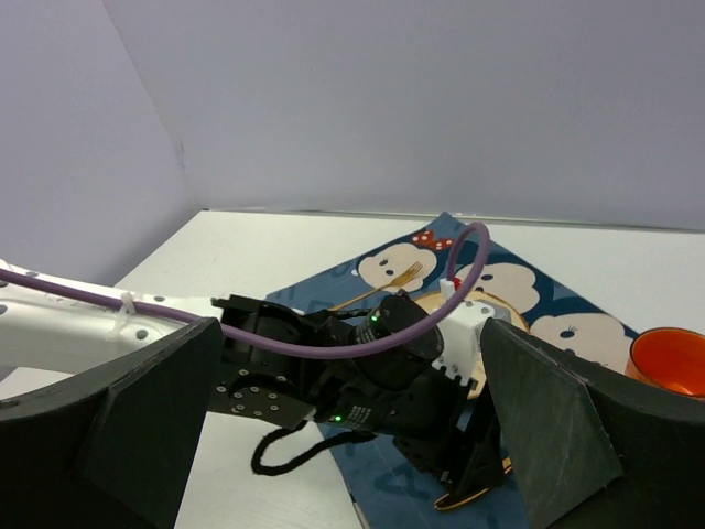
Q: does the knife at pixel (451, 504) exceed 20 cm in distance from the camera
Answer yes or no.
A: Yes
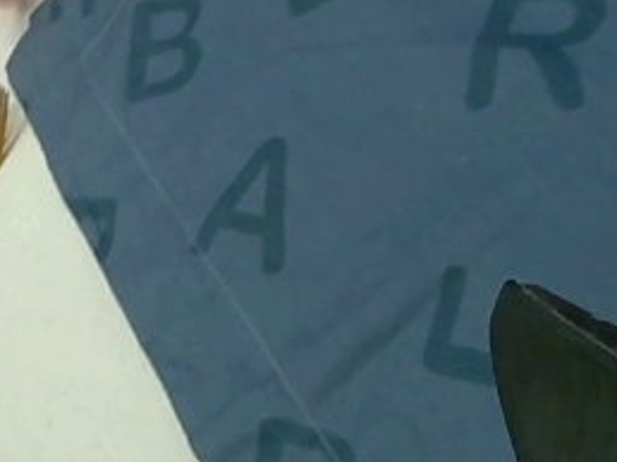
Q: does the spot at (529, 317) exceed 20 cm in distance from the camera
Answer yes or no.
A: No
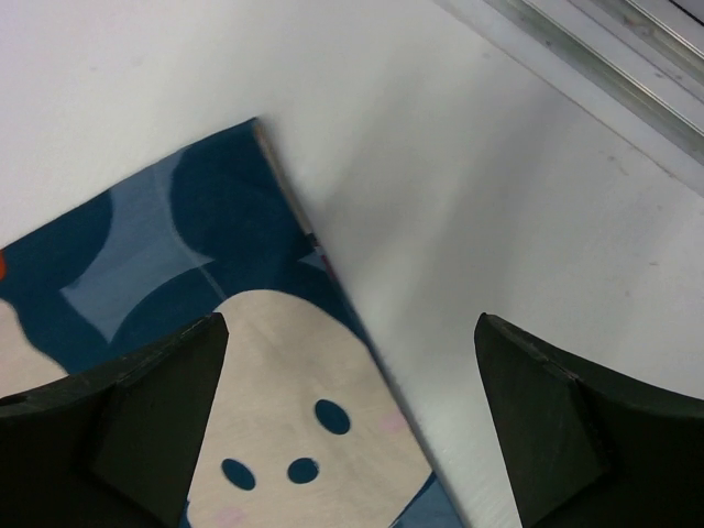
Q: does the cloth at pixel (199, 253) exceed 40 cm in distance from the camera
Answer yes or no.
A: No
